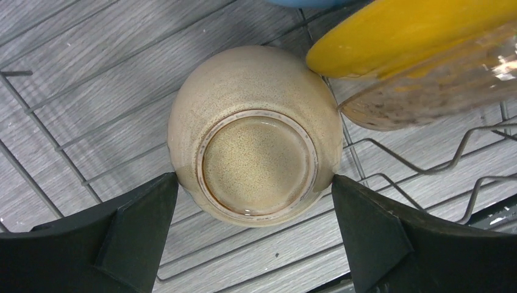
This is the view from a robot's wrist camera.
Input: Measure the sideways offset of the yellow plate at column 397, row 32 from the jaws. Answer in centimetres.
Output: Right 4.7 centimetres
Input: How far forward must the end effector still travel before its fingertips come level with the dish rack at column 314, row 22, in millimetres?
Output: 103 millimetres
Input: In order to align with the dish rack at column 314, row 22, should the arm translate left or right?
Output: Right
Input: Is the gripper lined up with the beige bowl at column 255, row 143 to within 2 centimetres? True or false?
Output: False
